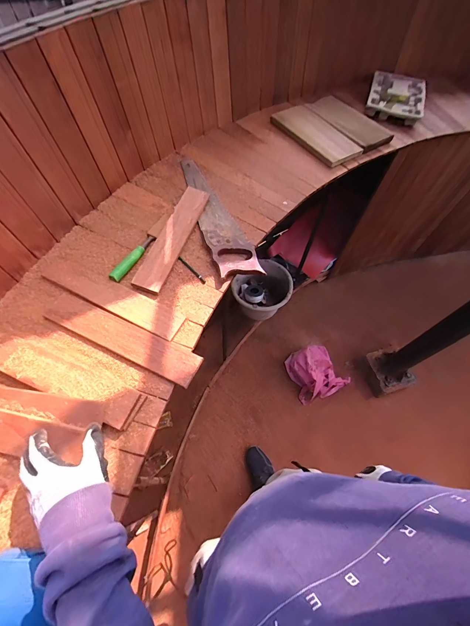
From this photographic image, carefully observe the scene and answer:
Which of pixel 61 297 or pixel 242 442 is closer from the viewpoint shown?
pixel 61 297

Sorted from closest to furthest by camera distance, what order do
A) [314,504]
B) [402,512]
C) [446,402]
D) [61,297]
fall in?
[402,512], [314,504], [61,297], [446,402]

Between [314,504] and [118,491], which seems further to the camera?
[118,491]

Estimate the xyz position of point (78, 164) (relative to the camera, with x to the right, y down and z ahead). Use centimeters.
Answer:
(-37.3, -35.2, 69.6)

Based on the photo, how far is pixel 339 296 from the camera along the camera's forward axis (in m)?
1.589

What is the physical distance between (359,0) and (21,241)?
1.390 m

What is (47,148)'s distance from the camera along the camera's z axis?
626mm

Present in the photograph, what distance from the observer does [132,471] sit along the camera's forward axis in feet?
1.554

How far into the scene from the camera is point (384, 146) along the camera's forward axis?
0.938 m

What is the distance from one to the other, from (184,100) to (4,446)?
3.107 ft

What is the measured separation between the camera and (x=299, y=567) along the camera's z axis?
229 mm

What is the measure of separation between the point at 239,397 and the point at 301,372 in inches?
12.18

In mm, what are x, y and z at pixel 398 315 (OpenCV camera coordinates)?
(880, 15, 1573)

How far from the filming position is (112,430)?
50.3cm

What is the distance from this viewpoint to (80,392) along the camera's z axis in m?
0.509

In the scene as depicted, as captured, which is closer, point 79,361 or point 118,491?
point 118,491

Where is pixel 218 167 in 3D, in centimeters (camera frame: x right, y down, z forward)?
(-4.8, -43.9, 88.1)

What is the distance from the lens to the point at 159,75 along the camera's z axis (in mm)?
767

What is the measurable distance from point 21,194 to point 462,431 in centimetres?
177.6

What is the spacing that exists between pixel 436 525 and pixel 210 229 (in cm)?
67.2

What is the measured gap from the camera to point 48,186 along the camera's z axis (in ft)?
2.140

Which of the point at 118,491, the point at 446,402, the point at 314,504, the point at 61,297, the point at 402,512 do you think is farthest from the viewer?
the point at 446,402

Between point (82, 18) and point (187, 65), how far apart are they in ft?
0.979
